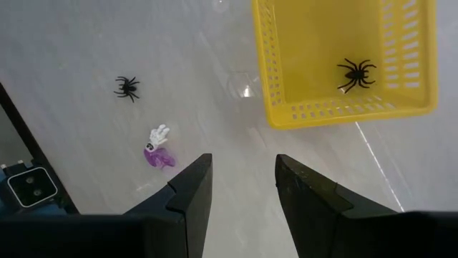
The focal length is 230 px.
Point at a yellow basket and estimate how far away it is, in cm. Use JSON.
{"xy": [343, 58], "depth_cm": 20.8}
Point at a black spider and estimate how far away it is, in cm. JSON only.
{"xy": [356, 74], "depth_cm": 20.5}
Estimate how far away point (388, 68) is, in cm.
19.3
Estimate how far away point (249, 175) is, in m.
0.25
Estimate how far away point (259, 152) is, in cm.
24.3
